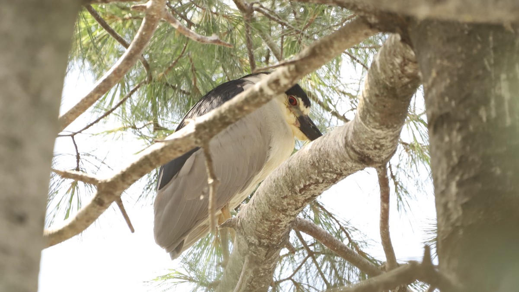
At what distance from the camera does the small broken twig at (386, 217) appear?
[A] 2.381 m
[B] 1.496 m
B
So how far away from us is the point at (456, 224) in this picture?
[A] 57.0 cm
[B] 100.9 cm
B
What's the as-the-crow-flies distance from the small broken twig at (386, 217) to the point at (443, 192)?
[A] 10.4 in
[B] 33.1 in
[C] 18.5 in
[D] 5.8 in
C
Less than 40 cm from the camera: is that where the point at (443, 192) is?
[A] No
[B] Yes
A
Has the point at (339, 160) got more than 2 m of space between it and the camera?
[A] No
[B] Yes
A
